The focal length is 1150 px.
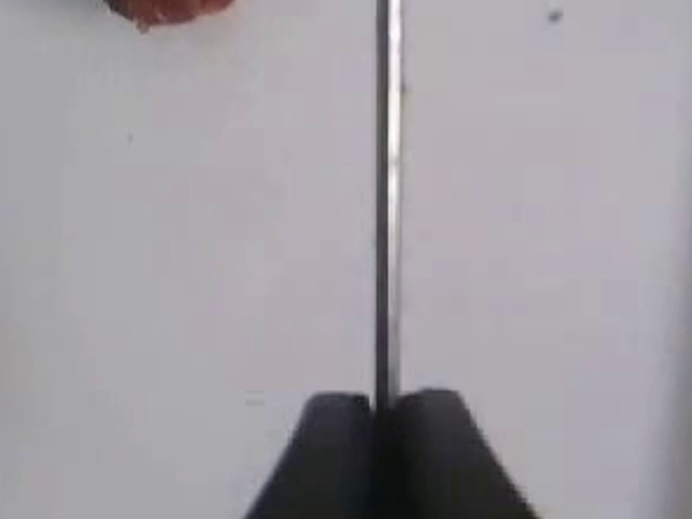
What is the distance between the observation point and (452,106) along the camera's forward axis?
0.222 metres

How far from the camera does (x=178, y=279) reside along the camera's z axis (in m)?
0.239

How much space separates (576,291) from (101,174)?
3.90 inches

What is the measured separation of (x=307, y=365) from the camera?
0.775ft

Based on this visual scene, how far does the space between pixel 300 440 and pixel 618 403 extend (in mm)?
133

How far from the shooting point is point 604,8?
0.700ft

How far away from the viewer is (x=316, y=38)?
0.737 feet

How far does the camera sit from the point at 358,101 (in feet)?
0.739

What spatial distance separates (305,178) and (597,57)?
0.062 meters

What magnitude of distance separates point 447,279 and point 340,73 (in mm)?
46

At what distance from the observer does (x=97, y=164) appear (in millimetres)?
238

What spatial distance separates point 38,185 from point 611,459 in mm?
128

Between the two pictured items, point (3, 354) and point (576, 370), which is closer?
point (576, 370)

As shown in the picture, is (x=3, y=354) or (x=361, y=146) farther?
(x=3, y=354)

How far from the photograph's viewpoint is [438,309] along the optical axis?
0.229 metres

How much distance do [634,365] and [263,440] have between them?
7.6cm

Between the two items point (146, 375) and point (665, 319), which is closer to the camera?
point (665, 319)

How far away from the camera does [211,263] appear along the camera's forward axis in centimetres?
23.7

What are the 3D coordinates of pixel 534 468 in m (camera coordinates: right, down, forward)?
(0.037, 0.041, 0.231)

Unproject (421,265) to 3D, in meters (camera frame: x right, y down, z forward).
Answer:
(0.015, 0.001, 0.228)

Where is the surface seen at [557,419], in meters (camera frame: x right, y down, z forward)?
(0.041, 0.031, 0.228)
